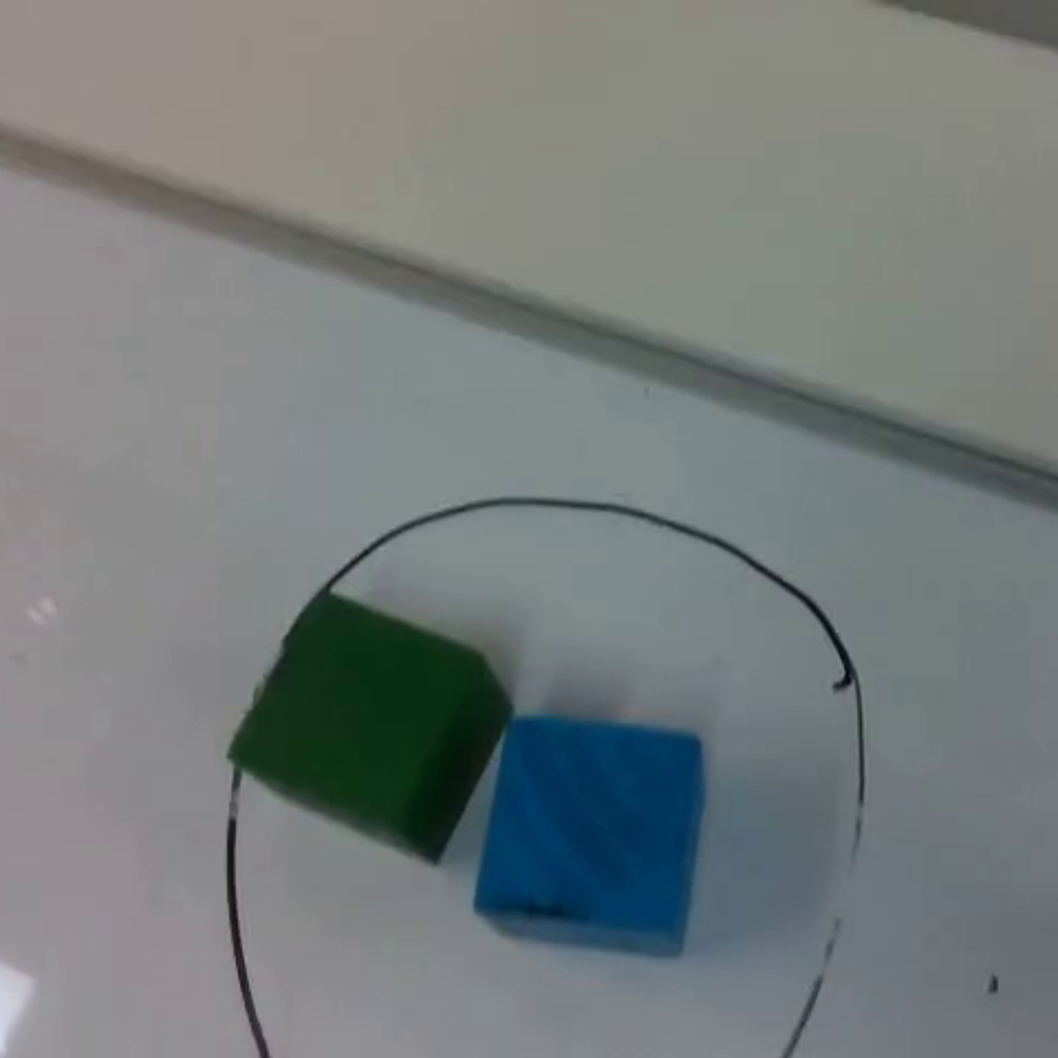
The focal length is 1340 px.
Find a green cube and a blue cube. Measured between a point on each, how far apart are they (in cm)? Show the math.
Green cube: pixel (375, 721), depth ≈ 33.0 cm
Blue cube: pixel (596, 816), depth ≈ 31.7 cm
Difference across the image ≈ 5.9 cm
Depth difference = 33.0 − 31.7 = 1.3 cm
Distance = √(difference across the image² + depth difference²) = √(5.9² + 1.3²) = 6.0 cm
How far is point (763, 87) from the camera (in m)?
0.47
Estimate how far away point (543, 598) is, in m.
0.40
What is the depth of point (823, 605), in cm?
39.1
